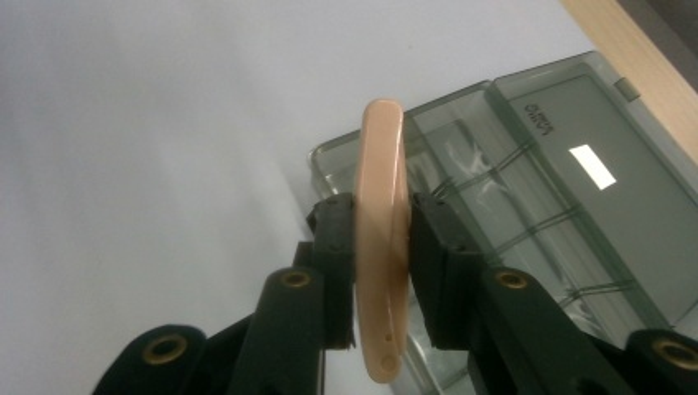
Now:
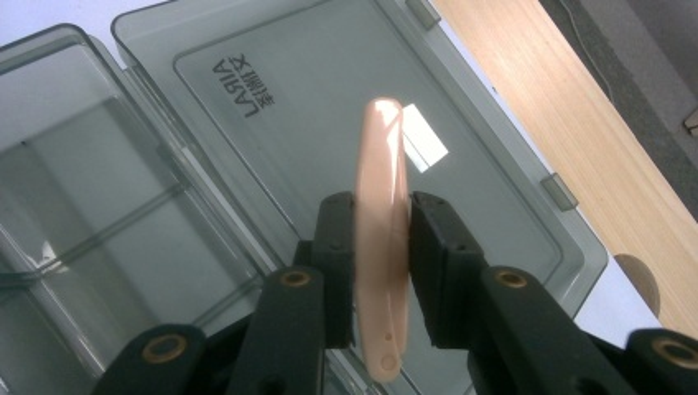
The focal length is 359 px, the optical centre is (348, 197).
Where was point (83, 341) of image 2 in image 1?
hidden
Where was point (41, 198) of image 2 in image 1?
[430, 164]
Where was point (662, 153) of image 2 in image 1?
out of view
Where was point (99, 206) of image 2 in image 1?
[455, 173]
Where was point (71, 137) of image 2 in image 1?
[441, 136]
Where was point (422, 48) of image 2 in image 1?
[625, 112]
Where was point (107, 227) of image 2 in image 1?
[460, 184]
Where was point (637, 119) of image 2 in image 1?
out of view
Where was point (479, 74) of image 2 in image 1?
[664, 132]
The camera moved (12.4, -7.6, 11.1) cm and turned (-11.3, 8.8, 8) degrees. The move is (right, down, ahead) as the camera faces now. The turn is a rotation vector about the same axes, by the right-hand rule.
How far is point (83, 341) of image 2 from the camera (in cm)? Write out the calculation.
In image 1: hidden, so can't triangulate
Depth by eye ~ 12.6 cm
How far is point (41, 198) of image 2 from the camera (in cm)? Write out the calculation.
In image 1: (430, 164)
Lens distortion: small
Corrected for the turn = (430, 164) rotated by (11.3, -8.8, -8) degrees = (365, 84)
Parallax in x = 365 - 41 = 324 px
Pixels from centre = 365 - 348 = 17 px
Depth = (focal length * move right - pixels from centre * move ahead) / parallax = (359 * 12.4 - 17 * 11.1) / 324 = (4451.6 - 188.7) / 324 = 4262.9 / 324 = 13.2 cm
